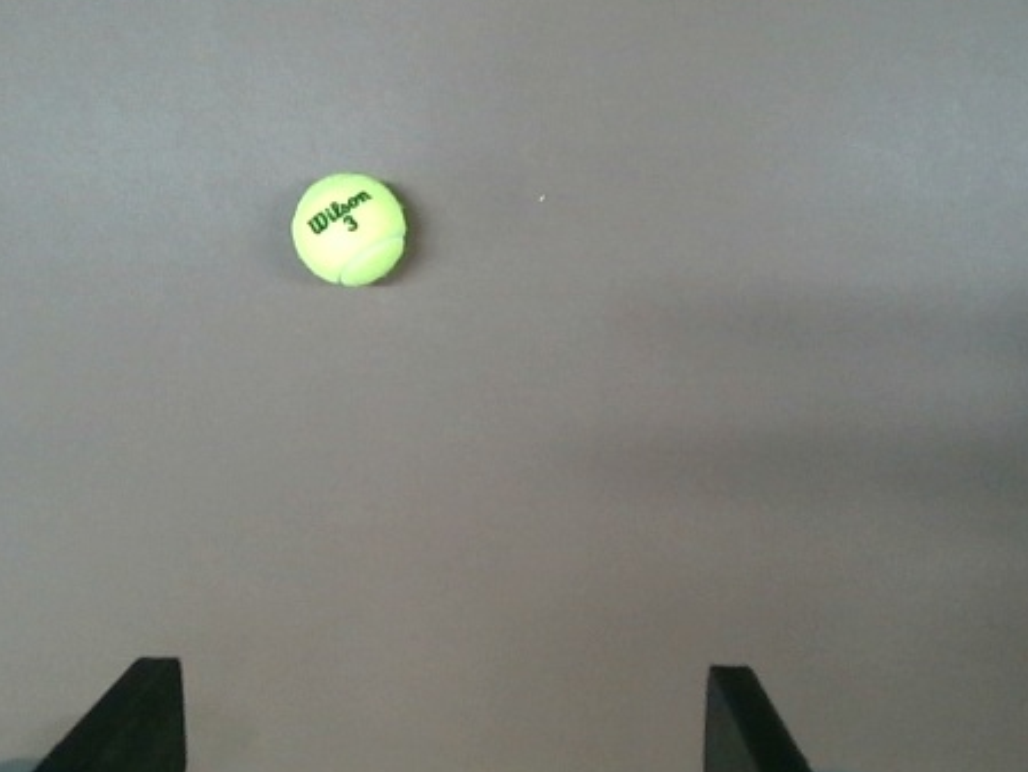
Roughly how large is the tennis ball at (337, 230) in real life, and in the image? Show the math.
True span ≈ 6.8 cm
Edge pixels: (291, 230), (406, 230)
Span in the image = 406 − 291 = 115 px
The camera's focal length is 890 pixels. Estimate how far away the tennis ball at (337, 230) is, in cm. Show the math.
Distance from the camera = focal length × true span ÷ span in the image = 890 × 6.8 ÷ 115 = 52.6 cm
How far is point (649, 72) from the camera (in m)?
0.563
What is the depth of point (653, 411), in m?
0.601
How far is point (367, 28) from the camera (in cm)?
55.8
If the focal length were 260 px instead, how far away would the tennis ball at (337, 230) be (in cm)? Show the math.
Distance from the camera = focal length × true span ÷ span in the image = 260 × 6.8 ÷ 115 = 15.4 cm
